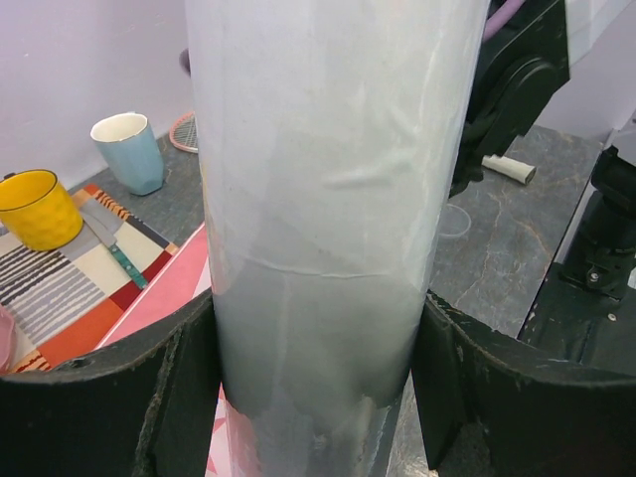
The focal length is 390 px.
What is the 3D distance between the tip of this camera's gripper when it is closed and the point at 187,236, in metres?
0.465

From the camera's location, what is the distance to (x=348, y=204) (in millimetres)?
82

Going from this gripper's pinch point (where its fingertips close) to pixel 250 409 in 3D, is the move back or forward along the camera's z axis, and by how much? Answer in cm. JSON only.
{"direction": "back", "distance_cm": 3.3}

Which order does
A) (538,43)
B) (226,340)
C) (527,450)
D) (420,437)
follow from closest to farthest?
(527,450)
(226,340)
(538,43)
(420,437)

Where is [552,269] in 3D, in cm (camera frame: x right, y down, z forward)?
(29.3, 3.8, 49.6)

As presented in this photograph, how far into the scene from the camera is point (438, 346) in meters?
0.102

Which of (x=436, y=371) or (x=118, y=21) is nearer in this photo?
(x=436, y=371)

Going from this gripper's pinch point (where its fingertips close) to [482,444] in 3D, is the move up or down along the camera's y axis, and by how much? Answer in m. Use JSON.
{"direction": "down", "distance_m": 0.021}

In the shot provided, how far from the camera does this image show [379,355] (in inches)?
4.08

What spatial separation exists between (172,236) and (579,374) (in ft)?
1.882

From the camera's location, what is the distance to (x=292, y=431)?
0.114 m

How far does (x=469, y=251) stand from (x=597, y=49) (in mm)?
434

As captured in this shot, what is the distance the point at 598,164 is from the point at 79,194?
2.420 feet

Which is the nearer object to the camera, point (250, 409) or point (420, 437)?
point (250, 409)

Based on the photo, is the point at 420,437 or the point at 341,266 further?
the point at 420,437

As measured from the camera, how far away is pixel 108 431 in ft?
0.203

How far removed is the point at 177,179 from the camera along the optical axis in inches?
26.07

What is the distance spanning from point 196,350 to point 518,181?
0.631 meters

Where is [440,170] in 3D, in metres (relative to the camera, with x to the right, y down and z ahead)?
(0.026, -0.016, 0.088)

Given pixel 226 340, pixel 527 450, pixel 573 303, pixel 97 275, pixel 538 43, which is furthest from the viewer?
pixel 97 275

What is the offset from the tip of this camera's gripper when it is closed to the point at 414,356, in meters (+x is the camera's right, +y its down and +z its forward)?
(0.031, 0.019, -0.024)

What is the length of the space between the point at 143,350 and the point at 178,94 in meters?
0.820

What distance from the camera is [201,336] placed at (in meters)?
0.106

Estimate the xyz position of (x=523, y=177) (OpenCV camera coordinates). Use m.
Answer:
(0.309, -0.097, 0.600)

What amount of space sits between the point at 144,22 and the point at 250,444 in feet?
2.532

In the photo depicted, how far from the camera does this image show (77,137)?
669 mm

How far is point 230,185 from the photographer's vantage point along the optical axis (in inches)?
3.34
